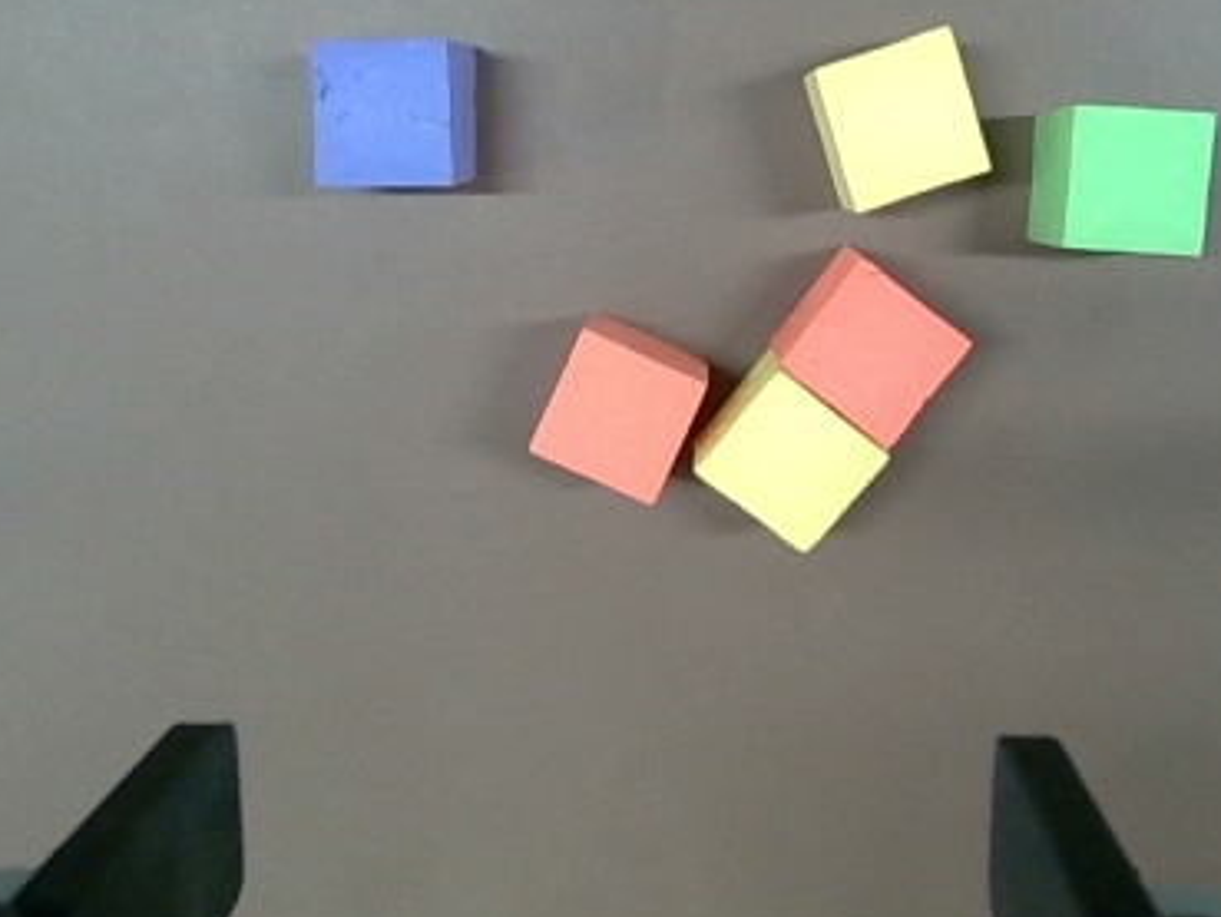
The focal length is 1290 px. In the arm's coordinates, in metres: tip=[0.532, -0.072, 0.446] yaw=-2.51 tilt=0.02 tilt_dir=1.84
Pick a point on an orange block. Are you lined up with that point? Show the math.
Orange block: at (627, 402)
Spot straight below the gripper: (683, 354)
Gap right in the picture ≈ -0.024 m
Gap up in the picture ≈ -0.016 m
Picture right, in the arm's axes = (cos(yaw), sin(yaw)) = (cos(-2.51), sin(-2.51)) = (-0.807, -0.590)
Picture up, in the arm's axes = (-sin(yaw), cos(yaw)) = (0.590, -0.807)
Move = gap right * picture right + gap up * picture up = -0.024 * (-0.807, -0.590) + (-0.016) * (0.590, -0.807) = (0.010, 0.027) m
Goal = tip + move = (0.532, -0.072) + (0.010, 0.027) = (0.542, -0.045) m
Length of the move = sqrt(0.010^2 + 0.027^2) = 0.029 m
Lined up (within 0.02 m)? 0.029 >= 0.02, so no
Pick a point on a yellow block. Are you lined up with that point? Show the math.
Yellow block: at (898, 120)
Spot straight below the gripper: (683, 354)
Gap right in the picture ≈ 0.094 m
Gap up in the picture ≈ 0.101 m
Picture right, in the arm's axes = (cos(yaw), sin(yaw)) = (cos(-2.51), sin(-2.51)) = (-0.807, -0.590)
Picture up, in the arm's axes = (-sin(yaw), cos(yaw)) = (0.590, -0.807)
Move = gap right * picture right + gap up * picture up = 0.094 * (-0.807, -0.590) + 0.101 * (0.590, -0.807) = (-0.016, -0.137) m
Goal = tip + move = (0.532, -0.072) + (-0.016, -0.137) = (0.516, -0.209) m
Length of the move = sqrt((-0.016)^2 + (-0.137)^2) = 0.138 m
Lined up (within 0.02 m)? 0.138 >= 0.02, so no
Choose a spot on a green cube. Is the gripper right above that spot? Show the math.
Green cube: at (1120, 170)
Spot straight below the gripper: (683, 354)
Gap right in the picture ≈ 0.188 m
Gap up in the picture ≈ 0.078 m
Picture right, in the arm's axes = (cos(yaw), sin(yaw)) = (cos(-2.51), sin(-2.51)) = (-0.807, -0.590)
Picture up, in the arm's axes = (-sin(yaw), cos(yaw)) = (0.590, -0.807)
Move = gap right * picture right + gap up * picture up = 0.188 * (-0.807, -0.590) + 0.078 * (0.590, -0.807) = (-0.106, -0.174) m
Goal = tip + move = (0.532, -0.072) + (-0.106, -0.174) = (0.426, -0.246) m
Length of the move = sqrt((-0.106)^2 + (-0.174)^2) = 0.204 m
Lined up (within 0.02 m)? 0.204 >= 0.02, so no
